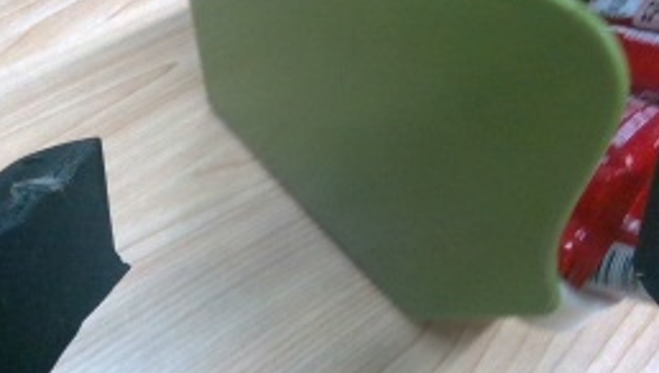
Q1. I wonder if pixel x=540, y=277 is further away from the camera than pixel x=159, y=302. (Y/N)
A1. N

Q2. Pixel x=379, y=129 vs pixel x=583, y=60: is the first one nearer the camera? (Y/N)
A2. N

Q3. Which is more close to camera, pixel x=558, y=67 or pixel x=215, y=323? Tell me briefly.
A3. It's pixel x=558, y=67.

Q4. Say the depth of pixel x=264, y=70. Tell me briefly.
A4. Roughly 16.6 centimeters.

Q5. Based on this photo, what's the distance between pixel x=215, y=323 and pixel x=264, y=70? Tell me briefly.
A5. It comes to 8.2 centimeters.

